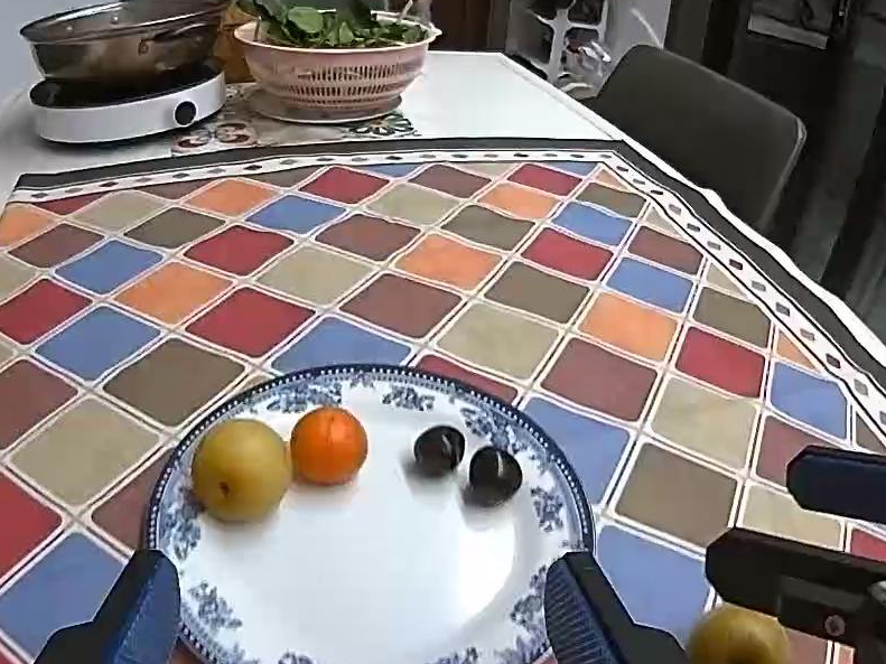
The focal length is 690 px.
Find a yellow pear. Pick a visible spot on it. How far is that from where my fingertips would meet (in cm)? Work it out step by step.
Where the fingertips would meet: pixel (360, 566), depth ≈ 13.1 cm
Yellow pear: pixel (242, 469), depth ≈ 31.3 cm
Ahead = object depth - fingertip depth = 31.3 - 13.1 = 18.2 cm
Right of the fingertips ≈ -5.5 cm
Down from the fingertips ≈ 0.3 cm
Straight-line distance = sqrt(ahead^2 + right^2 + down^2) = sqrt(18.2^2 + (-5.5)^2 + 0.3^2) = 19.0 cm
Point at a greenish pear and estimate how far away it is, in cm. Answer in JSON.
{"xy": [740, 643], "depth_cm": 24.0}
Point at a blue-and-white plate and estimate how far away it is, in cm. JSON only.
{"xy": [259, 663], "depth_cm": 26.7}
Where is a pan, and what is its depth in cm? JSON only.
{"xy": [122, 46], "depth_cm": 66.0}
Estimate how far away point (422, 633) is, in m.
0.290
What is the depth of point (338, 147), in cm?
73.2
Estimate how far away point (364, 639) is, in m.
0.286
